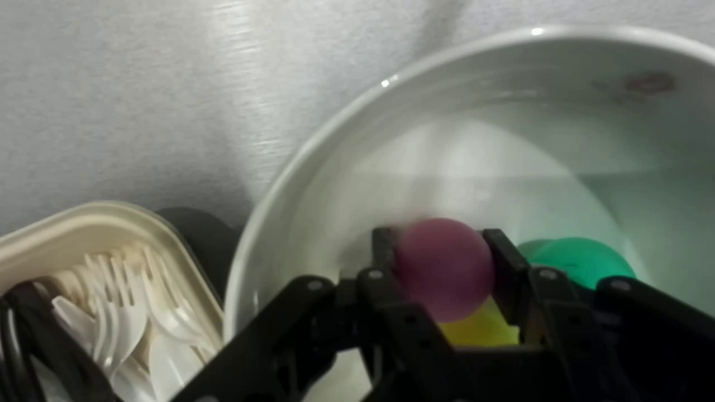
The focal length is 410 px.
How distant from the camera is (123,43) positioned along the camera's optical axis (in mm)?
164

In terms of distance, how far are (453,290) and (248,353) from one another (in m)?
0.076

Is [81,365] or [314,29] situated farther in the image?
[81,365]

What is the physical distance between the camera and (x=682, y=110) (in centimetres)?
11.0

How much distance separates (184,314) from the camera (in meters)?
0.180

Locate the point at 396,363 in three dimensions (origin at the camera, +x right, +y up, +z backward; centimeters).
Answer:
(0.8, -3.5, -8.8)

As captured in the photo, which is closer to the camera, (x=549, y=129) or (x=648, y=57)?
(x=648, y=57)

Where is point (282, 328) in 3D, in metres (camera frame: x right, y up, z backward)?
(-0.019, -0.031, -0.101)

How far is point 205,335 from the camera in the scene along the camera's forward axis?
17.8 centimetres

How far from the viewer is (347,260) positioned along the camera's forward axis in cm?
17.2

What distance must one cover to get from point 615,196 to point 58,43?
0.224 metres

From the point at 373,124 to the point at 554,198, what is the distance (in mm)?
78

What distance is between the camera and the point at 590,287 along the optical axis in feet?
0.450

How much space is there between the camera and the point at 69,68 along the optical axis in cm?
16.7

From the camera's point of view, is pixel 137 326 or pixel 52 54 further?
pixel 137 326

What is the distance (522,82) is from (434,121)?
0.037 meters

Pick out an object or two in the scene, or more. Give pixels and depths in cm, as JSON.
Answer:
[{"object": "green ball", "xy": [587, 259], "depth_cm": 14.0}, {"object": "yellow ball", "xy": [480, 329], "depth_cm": 15.2}, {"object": "pinkish-magenta ball", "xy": [444, 274], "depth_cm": 14.2}, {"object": "white bowl", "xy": [313, 148], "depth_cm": 14.0}]

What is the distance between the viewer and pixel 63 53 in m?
0.166
